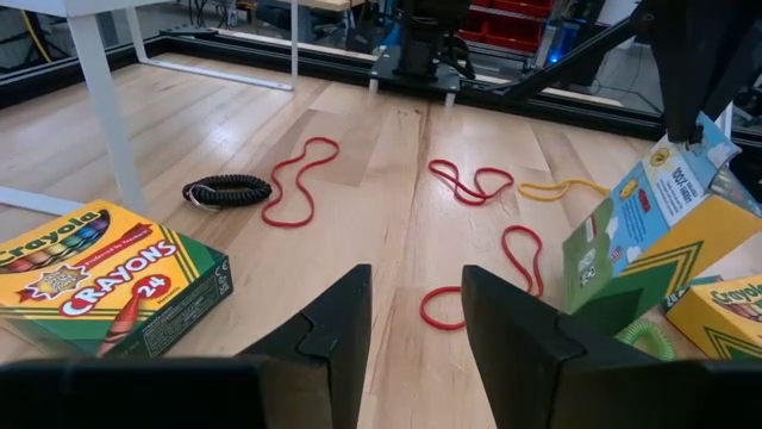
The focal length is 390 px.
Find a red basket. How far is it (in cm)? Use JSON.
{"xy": [514, 33], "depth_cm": 347.1}
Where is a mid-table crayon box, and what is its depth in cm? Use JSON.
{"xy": [112, 284], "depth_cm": 17.6}
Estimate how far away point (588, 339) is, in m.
0.06
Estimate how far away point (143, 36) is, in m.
0.53
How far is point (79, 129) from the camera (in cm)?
34.4
